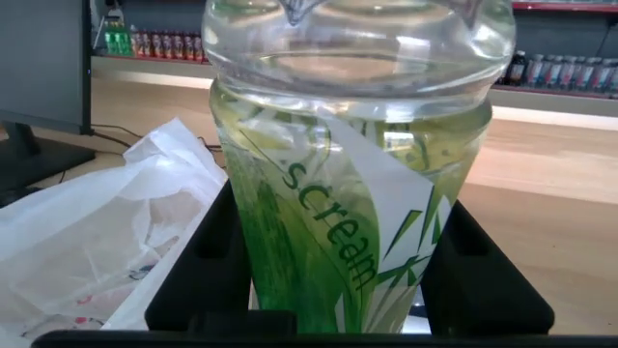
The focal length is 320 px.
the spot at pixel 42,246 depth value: 33.3 cm
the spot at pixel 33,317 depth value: 29.4 cm
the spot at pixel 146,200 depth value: 43.1 cm
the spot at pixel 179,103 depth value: 67.5 cm
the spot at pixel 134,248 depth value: 38.0 cm
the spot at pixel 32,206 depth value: 32.9 cm
